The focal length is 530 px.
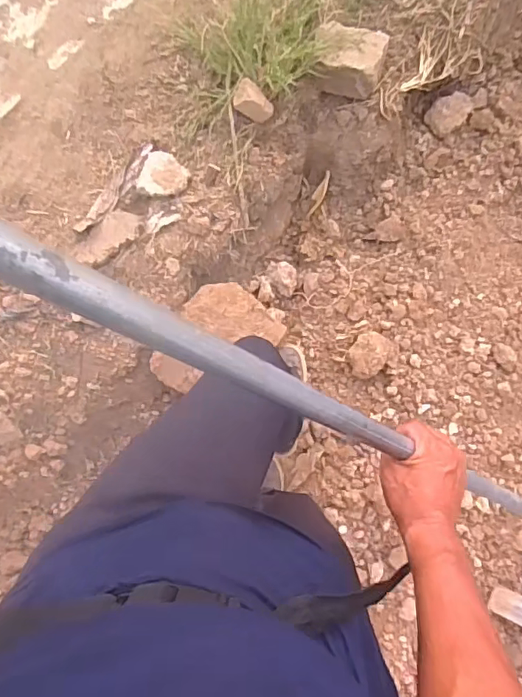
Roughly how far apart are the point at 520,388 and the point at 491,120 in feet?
2.351

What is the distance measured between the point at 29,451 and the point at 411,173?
47.21 inches

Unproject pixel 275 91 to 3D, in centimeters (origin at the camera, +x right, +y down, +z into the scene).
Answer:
(3.5, -62.5, 128.0)

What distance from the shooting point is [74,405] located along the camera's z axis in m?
1.257

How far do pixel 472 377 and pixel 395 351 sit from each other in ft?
0.634

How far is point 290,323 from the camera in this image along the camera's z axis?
1369 mm

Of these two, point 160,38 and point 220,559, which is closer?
point 220,559

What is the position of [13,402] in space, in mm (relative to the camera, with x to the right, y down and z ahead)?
(-575, 126, 1223)

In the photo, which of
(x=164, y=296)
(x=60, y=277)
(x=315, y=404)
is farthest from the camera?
(x=164, y=296)

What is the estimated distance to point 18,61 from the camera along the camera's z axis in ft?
4.500

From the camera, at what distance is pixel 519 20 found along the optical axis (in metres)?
1.395

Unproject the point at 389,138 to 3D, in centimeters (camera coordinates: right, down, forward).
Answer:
(32.1, -52.4, 131.5)

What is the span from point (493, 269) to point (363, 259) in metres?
0.333

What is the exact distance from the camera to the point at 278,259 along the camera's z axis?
1408 mm

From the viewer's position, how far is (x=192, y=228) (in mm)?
1245

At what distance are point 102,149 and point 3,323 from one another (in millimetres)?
492

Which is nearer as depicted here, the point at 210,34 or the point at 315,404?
the point at 315,404

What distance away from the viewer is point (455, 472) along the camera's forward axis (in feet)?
1.683

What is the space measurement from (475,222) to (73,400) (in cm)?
110.2

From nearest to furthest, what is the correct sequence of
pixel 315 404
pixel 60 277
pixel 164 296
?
pixel 60 277
pixel 315 404
pixel 164 296

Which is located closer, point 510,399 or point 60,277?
point 60,277

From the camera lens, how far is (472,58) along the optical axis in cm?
133.4

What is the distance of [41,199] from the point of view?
1.298 meters
